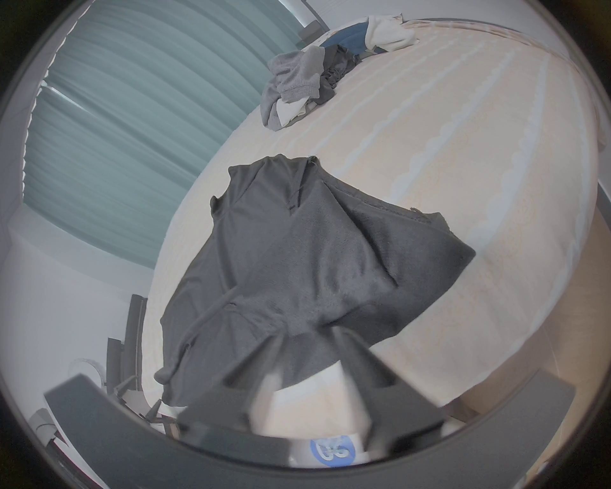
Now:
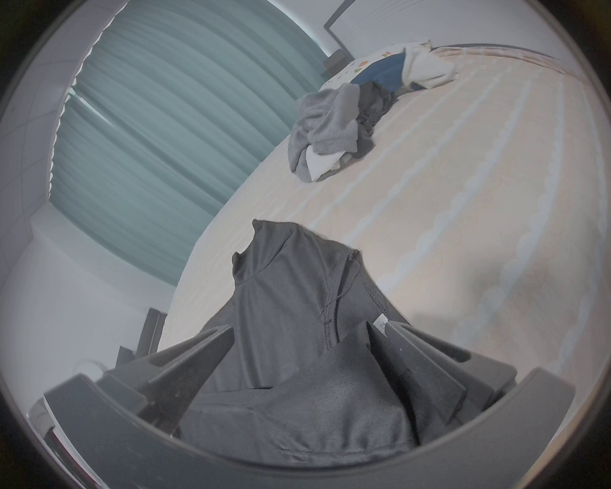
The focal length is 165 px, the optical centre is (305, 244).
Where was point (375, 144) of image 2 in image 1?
[336, 93]
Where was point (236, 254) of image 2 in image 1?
[213, 198]
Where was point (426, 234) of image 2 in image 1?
[368, 136]
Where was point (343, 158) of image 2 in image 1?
[308, 104]
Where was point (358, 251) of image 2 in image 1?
[316, 157]
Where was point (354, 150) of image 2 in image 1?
[317, 96]
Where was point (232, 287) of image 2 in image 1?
[211, 226]
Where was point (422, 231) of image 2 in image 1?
[365, 135]
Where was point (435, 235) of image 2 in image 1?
[374, 135]
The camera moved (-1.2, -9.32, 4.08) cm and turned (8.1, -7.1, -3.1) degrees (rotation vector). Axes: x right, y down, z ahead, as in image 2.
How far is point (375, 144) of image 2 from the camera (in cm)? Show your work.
Same point in image 1: (336, 93)
Lens distortion: too large to triangulate
Depth by eye ≈ 27.0 cm
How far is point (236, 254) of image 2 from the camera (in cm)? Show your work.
Same point in image 1: (213, 198)
Lens distortion: too large to triangulate
Depth by eye ≈ 36.5 cm
